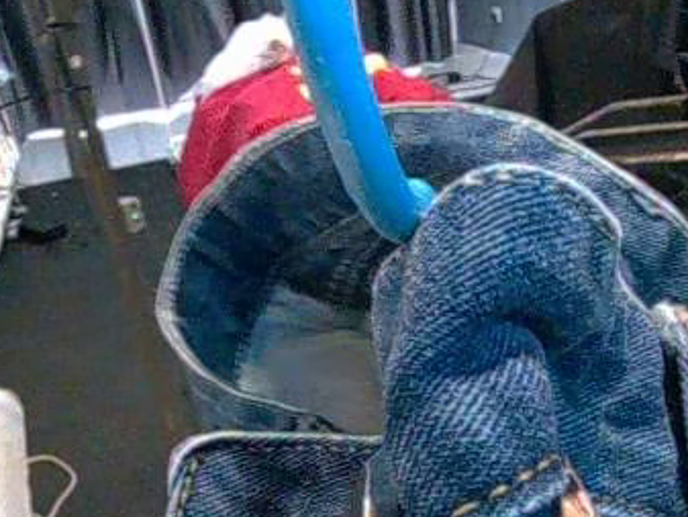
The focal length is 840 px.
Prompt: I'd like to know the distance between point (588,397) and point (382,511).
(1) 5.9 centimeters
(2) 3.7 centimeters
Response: 2

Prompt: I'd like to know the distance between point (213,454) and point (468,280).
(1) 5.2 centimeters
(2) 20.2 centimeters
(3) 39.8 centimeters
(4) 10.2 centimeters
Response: 1

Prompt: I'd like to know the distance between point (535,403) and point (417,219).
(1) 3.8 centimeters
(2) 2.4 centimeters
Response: 2

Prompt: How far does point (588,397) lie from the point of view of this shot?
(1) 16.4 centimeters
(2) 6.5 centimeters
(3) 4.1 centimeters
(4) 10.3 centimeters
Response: 4

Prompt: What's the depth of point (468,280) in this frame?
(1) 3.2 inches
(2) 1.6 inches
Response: 1

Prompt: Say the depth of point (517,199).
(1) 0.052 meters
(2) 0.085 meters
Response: 2

